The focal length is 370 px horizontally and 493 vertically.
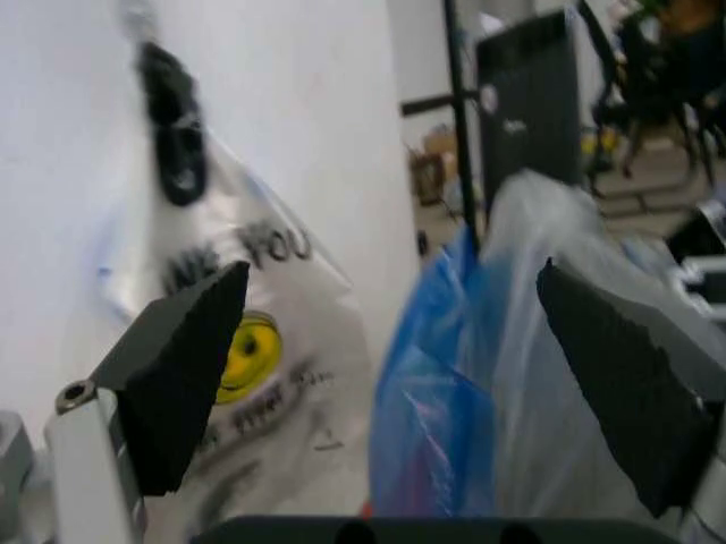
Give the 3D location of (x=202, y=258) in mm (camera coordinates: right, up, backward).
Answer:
(-177, 13, -406)

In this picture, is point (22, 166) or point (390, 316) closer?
point (22, 166)

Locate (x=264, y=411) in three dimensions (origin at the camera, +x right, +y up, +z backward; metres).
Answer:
(-0.116, -0.122, -0.436)

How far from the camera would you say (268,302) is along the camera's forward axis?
0.435 m

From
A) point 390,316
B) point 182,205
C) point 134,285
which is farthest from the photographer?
point 390,316

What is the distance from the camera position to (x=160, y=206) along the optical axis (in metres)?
0.373

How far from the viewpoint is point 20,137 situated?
29.2 cm

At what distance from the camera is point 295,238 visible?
41.2 cm

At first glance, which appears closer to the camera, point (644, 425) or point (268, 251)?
point (644, 425)

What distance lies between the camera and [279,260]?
0.426m

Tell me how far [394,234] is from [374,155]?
0.122 metres

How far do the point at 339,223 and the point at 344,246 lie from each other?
0.030 meters

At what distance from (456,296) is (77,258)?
0.329m

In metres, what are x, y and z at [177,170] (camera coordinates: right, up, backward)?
(-0.192, 0.081, -0.381)

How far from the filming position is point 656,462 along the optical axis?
8.0 cm

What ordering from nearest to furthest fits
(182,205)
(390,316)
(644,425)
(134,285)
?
(644,425) < (134,285) < (182,205) < (390,316)

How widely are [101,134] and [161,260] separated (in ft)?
0.329

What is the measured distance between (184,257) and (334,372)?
20.5cm

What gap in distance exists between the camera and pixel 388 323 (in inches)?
28.04

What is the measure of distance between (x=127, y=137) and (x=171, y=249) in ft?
0.295

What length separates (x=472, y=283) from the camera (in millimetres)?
178

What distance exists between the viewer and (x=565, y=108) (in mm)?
714

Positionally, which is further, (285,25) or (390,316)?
(390,316)
